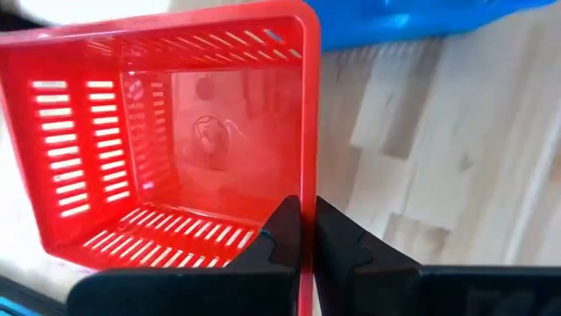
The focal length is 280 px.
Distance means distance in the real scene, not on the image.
Prompt: Please estimate how far the spot at pixel x=529, y=89 lies from the spot at pixel x=127, y=228. Round it. Tell me briefly.
Response: Around 29 centimetres.

Prompt: Need depth of the spot at pixel x=414, y=69 from the camera. Round it. Answer in a sentence.
Response: It's about 21 centimetres away.

Prompt: How much further from the lens than the spot at pixel x=443, y=287 is the spot at pixel x=127, y=228? Round it. Answer in a sentence.
Response: I'd say 15 centimetres.

Prompt: What's the range from the camera to the spot at pixel x=159, y=166? Round it. Tell me briefly.
Response: Roughly 20 centimetres from the viewpoint.

Prompt: Estimate depth: the spot at pixel x=378, y=85. Round it. Tell me briefly.
Response: 21 centimetres from the camera.

Prompt: Find the distance between the spot at pixel x=383, y=225 and the camera. Round it. Tell me briefly.
Response: About 22 centimetres from the camera.

